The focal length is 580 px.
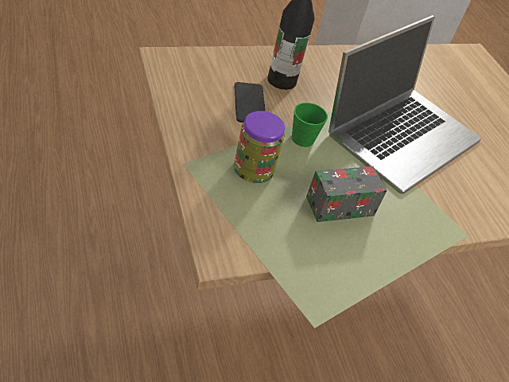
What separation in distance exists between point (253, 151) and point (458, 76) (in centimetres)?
80.2

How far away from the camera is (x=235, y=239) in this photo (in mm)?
1094

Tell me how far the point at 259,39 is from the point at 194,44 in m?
0.33

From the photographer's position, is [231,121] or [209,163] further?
[231,121]

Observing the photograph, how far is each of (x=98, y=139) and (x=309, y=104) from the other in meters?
1.08

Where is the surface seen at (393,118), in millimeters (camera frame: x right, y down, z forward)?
(341, -179, 1419)

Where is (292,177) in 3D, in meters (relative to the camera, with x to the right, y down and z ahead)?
(0.081, -0.028, 1.233)

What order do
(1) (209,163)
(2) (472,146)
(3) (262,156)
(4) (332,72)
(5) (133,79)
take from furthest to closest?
1. (5) (133,79)
2. (4) (332,72)
3. (2) (472,146)
4. (1) (209,163)
5. (3) (262,156)

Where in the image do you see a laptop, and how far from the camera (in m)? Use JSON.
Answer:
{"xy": [394, 111], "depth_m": 1.441}

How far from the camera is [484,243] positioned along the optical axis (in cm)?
121.5

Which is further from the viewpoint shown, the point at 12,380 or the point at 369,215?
the point at 12,380

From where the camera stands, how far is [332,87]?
4.877ft

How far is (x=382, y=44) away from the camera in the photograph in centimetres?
129.3

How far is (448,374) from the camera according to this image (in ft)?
5.62

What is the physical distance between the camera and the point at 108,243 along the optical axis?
71.51 inches

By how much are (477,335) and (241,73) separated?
1.12 m

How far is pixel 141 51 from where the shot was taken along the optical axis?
1.45m

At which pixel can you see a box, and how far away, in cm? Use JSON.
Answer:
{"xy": [345, 193], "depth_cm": 111.4}

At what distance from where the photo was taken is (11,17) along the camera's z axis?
2.54 metres
